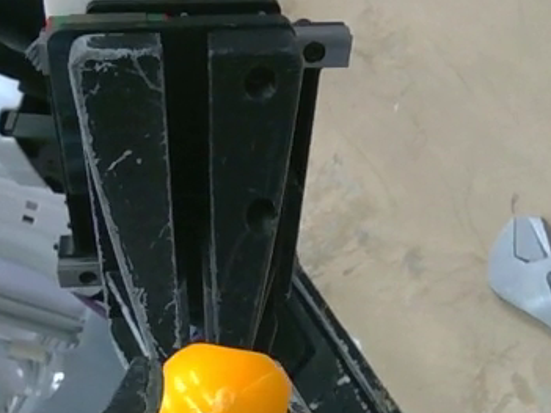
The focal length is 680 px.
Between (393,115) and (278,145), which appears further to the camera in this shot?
(393,115)

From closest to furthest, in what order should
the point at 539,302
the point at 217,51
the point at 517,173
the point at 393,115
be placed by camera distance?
the point at 217,51
the point at 539,302
the point at 517,173
the point at 393,115

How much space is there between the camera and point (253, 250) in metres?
0.167

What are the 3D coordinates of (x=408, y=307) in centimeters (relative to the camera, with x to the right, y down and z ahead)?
(8.7, 6.7, 45.2)

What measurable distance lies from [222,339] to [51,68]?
7.6 centimetres

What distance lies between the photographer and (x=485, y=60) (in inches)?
19.03

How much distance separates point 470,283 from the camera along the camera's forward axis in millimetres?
423

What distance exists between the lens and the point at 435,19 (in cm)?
54.2

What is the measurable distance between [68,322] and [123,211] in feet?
2.405

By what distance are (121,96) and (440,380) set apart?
0.317m

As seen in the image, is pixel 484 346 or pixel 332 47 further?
pixel 484 346

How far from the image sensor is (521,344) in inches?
15.00

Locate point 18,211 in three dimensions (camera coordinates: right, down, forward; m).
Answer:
(-0.173, 0.003, 0.445)

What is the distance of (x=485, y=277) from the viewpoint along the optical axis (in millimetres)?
416

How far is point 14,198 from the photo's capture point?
1.458 feet

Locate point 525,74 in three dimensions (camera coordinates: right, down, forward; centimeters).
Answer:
(15.8, -8.3, 45.2)

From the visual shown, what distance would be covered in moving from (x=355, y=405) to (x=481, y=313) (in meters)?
0.111

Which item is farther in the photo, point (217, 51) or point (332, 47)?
point (332, 47)

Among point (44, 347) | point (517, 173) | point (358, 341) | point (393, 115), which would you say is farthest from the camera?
point (44, 347)

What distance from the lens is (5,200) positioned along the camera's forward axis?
17.38 inches

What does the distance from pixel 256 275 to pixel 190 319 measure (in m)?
0.021

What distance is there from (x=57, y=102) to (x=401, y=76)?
0.421 m

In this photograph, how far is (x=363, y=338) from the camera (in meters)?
0.473
